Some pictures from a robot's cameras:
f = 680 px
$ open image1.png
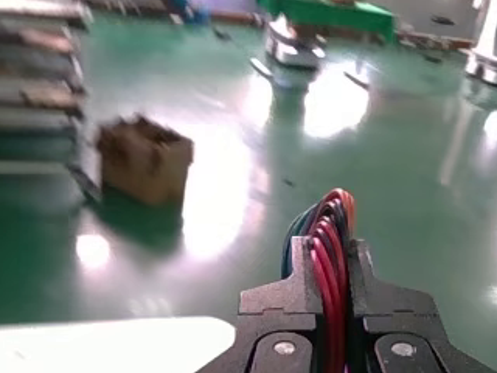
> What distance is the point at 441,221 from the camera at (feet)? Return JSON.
{"answer_ft": 11.4}
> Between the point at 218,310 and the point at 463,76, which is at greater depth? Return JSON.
{"answer": "point at 463,76"}
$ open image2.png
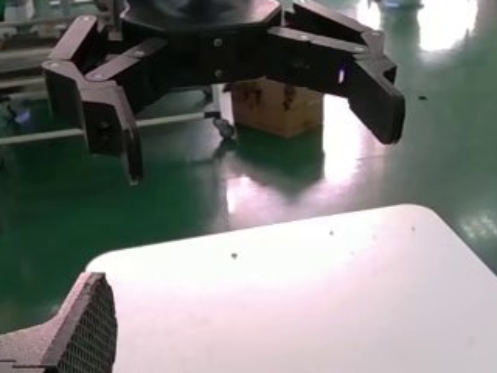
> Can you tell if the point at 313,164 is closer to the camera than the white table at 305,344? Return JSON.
{"answer": false}
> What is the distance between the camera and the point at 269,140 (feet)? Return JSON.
{"answer_ft": 10.4}
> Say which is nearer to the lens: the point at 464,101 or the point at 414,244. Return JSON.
{"answer": "point at 414,244"}
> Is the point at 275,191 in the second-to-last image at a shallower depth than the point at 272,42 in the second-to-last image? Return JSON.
{"answer": true}
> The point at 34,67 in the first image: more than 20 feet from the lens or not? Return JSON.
{"answer": false}
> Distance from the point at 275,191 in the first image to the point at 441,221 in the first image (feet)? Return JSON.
{"answer_ft": 2.9}
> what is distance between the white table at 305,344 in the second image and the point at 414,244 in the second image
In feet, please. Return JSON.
{"answer_ft": 0.9}
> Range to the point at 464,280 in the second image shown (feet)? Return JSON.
{"answer_ft": 3.1}
